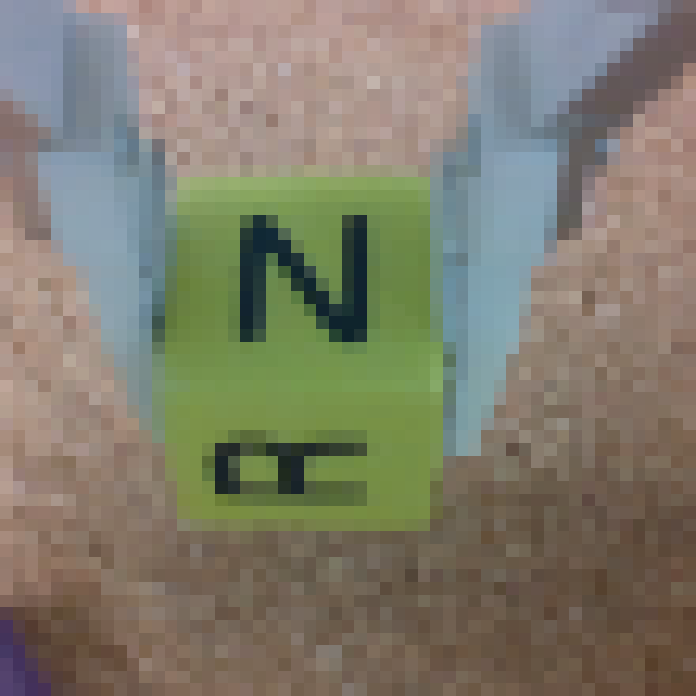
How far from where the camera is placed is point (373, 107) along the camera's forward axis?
0.927 feet

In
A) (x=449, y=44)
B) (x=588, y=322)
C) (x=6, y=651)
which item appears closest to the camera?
(x=6, y=651)

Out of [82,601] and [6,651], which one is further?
[82,601]

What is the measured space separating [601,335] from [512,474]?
0.113ft

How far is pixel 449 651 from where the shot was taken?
213 mm

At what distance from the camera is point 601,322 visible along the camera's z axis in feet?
0.81

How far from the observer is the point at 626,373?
241 millimetres

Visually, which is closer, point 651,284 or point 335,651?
point 335,651

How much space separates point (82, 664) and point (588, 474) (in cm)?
9.1

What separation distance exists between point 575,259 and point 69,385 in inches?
3.89

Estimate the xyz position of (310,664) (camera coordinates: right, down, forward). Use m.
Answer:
(-0.006, 0.051, 0.212)

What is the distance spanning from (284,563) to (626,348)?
7.5 cm

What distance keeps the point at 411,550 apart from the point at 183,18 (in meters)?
0.14

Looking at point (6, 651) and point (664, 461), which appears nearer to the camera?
point (6, 651)

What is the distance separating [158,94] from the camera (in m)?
0.29

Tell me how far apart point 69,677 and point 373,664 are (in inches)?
1.92

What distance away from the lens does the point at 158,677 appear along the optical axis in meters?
0.21

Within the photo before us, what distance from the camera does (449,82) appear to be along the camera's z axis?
0.937ft

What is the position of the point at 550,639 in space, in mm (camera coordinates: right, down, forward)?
(32, 47, 213)

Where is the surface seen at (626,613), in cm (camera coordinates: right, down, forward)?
(4.5, 4.3, 21.5)

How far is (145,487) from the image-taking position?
0.23 meters

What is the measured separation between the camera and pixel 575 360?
243mm

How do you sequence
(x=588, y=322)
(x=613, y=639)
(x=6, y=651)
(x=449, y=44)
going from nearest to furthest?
(x=6, y=651) < (x=613, y=639) < (x=588, y=322) < (x=449, y=44)
